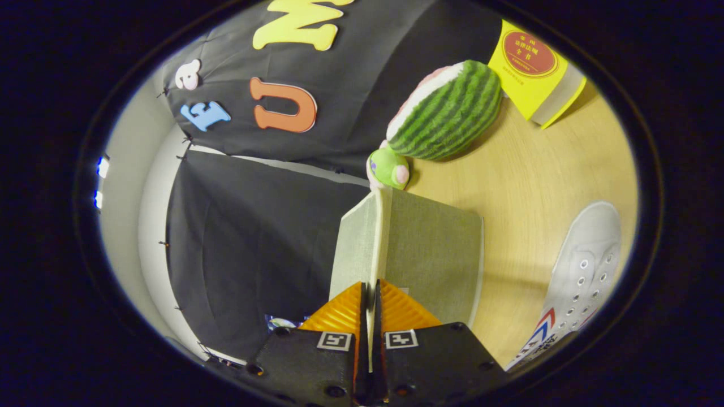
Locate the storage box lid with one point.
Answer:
[383,237]

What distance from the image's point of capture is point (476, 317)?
0.174 m

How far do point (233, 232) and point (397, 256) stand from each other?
111.5 centimetres

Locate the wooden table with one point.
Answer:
[532, 181]

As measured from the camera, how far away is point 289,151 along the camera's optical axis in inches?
34.60

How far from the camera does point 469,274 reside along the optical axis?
0.193 m

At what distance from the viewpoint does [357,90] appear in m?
0.461

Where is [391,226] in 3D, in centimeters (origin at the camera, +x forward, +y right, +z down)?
(15.7, 2.1, 2.1)

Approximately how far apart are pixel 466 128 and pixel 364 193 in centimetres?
79.8

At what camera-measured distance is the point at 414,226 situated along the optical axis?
16.9cm

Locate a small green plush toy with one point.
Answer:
(389, 168)

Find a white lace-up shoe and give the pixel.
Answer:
(585, 271)

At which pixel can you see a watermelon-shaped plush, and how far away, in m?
(447, 110), 0.217 m

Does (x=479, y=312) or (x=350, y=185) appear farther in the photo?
(x=350, y=185)

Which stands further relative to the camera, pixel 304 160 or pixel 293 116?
pixel 304 160

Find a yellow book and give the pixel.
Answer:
[532, 70]

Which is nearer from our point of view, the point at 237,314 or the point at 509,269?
the point at 509,269

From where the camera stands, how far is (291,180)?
0.970 m

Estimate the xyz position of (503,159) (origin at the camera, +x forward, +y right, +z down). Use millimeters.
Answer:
(213, 209, -82)

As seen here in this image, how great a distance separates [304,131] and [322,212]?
1.655ft

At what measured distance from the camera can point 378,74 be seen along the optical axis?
38.7 cm

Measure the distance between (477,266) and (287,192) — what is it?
989mm

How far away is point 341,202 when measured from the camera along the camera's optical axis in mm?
998
